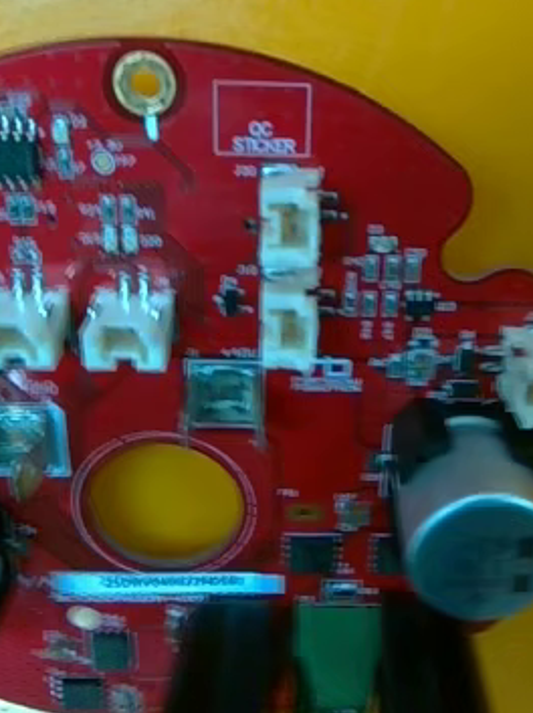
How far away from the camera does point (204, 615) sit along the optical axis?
9.9 cm

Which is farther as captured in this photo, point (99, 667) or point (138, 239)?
point (99, 667)

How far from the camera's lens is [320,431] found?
3.54 inches

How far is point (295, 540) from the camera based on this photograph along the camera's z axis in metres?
0.096

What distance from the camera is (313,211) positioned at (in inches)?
3.04

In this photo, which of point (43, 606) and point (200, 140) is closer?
point (200, 140)

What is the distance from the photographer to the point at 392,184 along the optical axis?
8.0cm

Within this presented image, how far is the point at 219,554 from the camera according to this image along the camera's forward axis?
98 mm

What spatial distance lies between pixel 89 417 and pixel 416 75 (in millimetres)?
53

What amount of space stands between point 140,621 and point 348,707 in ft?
0.087

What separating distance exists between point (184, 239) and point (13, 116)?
2.1cm

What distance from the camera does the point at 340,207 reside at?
0.081 m

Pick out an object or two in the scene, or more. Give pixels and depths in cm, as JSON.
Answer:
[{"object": "board", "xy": [206, 289], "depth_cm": 8.4}]

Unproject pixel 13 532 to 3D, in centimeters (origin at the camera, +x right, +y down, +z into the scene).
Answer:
(-2.9, 2.0, 9.6)

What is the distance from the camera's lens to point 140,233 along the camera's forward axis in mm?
82

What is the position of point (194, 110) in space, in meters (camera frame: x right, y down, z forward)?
(-0.007, -0.024, 0.077)
